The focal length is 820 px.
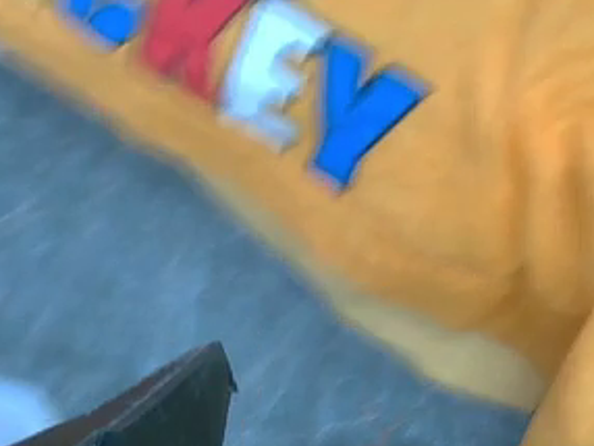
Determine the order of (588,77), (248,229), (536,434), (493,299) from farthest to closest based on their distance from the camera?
(248,229), (493,299), (536,434), (588,77)

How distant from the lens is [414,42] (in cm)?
36.1

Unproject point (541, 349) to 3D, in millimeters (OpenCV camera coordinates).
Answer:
(124, 65, 400)

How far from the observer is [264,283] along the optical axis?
512 mm

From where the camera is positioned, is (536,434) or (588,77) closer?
(588,77)

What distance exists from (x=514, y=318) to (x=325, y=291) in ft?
0.411

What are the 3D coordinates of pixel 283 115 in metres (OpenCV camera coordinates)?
(-0.005, -0.052, 0.403)

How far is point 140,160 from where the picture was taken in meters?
0.570

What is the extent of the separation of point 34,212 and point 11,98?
0.307ft

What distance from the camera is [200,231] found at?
1.766 ft

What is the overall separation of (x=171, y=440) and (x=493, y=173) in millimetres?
259

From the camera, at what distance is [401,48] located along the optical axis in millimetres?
364

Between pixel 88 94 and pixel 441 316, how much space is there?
0.232 metres

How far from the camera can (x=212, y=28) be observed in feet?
1.343

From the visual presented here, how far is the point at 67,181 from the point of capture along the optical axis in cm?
58.2

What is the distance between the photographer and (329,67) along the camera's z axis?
38.2 cm

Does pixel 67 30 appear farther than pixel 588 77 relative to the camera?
Yes

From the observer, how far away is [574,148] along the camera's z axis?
1.066 ft

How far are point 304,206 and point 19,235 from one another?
0.810 ft

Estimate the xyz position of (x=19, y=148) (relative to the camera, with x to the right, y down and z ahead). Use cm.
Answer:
(-18.8, -5.1, 60.4)

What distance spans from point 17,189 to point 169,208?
115mm

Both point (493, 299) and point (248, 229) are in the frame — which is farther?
point (248, 229)

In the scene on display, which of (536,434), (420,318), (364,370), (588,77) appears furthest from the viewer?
(364,370)
